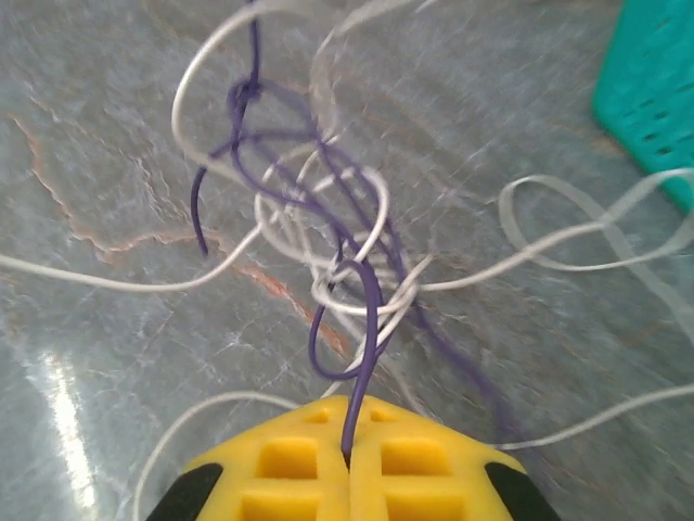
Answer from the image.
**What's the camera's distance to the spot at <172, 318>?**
Approximately 160mm.

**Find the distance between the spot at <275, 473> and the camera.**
Approximately 72mm.

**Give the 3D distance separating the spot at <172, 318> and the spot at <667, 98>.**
Approximately 212mm.

